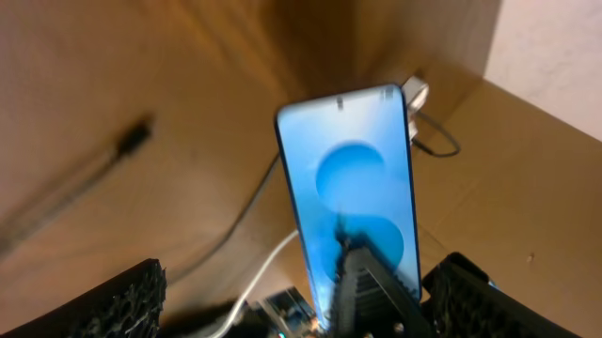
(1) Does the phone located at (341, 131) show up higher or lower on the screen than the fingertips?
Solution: higher
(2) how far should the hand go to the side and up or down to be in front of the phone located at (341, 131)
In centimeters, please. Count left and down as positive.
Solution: (-2, -2)
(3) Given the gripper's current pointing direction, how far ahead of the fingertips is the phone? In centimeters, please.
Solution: 9
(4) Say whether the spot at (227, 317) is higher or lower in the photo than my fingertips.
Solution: lower
